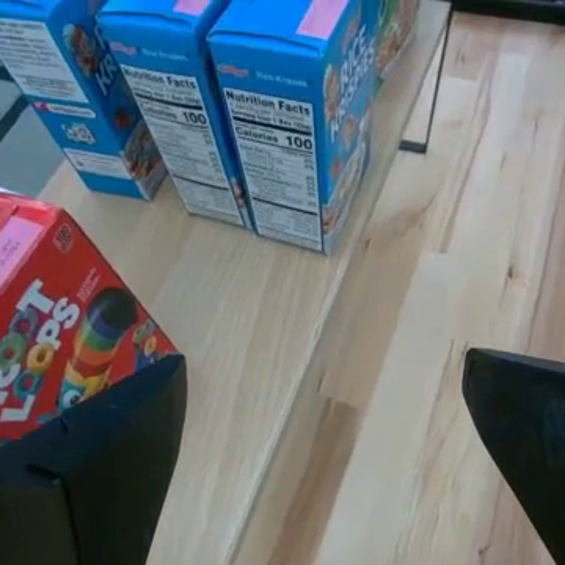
Question: Is the blue cereal box at (40, 36) positioned less than 0.27 metres from the arm's fingertips? Return a boolean.
Answer: true

